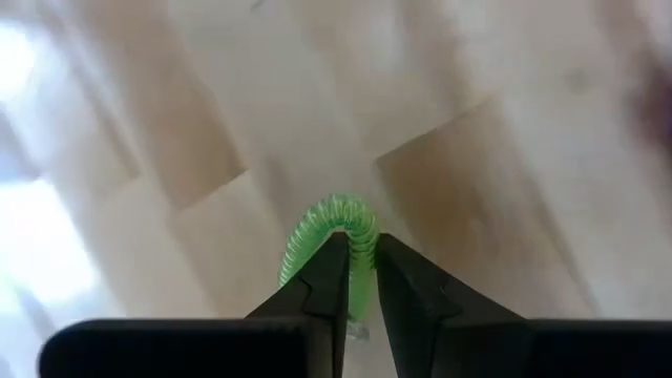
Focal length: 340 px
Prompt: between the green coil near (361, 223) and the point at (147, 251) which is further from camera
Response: The point at (147, 251), by depth.

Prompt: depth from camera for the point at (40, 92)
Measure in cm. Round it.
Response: Looks like 15 cm.

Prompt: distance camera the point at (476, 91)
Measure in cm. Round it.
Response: 11 cm from the camera.

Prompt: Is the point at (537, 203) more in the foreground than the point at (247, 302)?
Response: yep

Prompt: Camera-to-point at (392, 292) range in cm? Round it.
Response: Somewhere near 9 cm.

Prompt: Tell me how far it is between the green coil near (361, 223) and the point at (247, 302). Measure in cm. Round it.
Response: Around 7 cm.

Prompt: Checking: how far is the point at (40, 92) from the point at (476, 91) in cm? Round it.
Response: Just about 18 cm.

